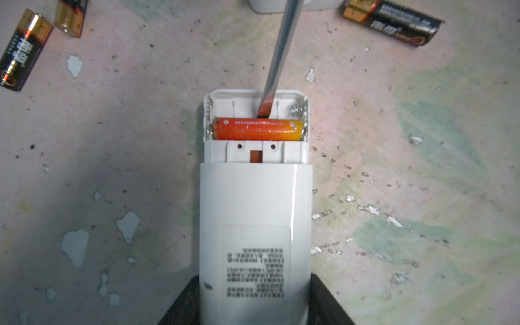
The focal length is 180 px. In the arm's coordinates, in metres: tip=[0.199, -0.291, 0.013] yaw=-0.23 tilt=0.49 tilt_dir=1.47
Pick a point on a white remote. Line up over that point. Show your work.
White remote: at (254, 202)
Where the gripper would land: (251, 283)
Error right in the image ≈ 0.002 m
Error up in the image ≈ 0.040 m
Image right, in the arm's axes = (cos(yaw), sin(yaw)) = (cos(-0.23), sin(-0.23)) = (0.974, -0.228)
Image up, in the arm's axes = (-sin(yaw), cos(yaw)) = (0.228, 0.974)
Move = error right · image right + error up · image up = 0.002 · (0.974, -0.228) + 0.040 · (0.228, 0.974) = (0.011, 0.039) m
Target = tip + move = (0.199, -0.291) + (0.011, 0.039) = (0.210, -0.252) m
Distance to move = √(0.011² + 0.039²) = 0.041 m
Already lined up (within 0.02 m)? 0.041 ≥ 0.02, so no
